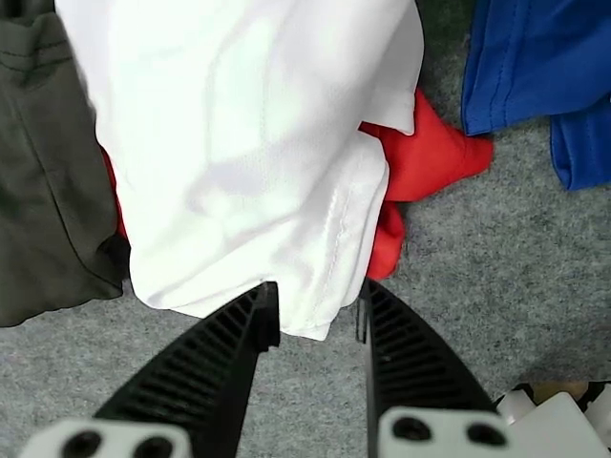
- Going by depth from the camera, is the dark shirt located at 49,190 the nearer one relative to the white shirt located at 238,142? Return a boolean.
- False
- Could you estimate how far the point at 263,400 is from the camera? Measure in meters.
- 0.280 meters
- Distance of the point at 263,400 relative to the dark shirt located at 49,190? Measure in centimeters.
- 17.8 centimeters
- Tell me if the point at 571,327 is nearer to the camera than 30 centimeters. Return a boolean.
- True
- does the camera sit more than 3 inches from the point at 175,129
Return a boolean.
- True
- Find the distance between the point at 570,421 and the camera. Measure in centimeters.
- 24.4 centimeters
